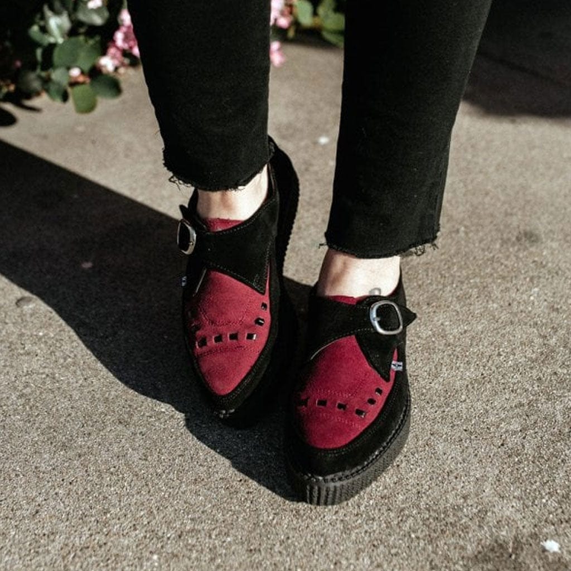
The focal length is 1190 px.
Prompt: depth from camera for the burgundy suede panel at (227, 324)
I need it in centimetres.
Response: 98.5

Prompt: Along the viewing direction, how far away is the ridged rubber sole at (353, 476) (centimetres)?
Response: 91.5

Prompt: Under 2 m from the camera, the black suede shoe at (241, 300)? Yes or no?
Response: yes

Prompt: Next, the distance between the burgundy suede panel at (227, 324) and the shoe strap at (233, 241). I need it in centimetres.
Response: 6.8

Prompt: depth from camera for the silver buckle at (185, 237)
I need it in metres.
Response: 1.004

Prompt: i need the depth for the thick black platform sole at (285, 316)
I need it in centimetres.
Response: 103.6

